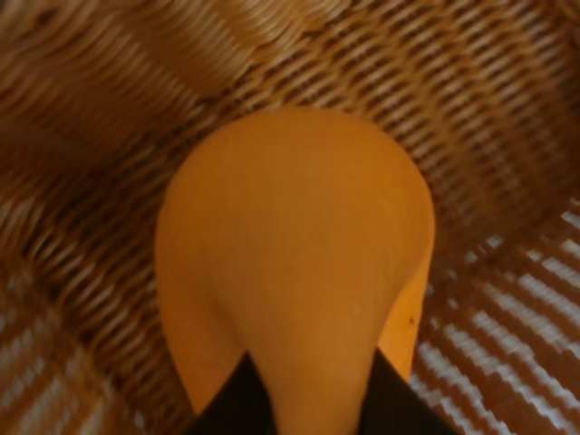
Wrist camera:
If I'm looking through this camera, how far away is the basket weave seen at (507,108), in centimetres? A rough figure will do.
Around 23 centimetres.

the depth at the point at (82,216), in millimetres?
I'd estimate 223 millimetres.

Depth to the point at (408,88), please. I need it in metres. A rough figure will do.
The point at (408,88) sits about 0.23 metres away.

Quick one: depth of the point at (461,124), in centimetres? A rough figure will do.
It's 23 centimetres away.

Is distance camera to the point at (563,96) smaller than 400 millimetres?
Yes

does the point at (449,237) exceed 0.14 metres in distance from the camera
Yes

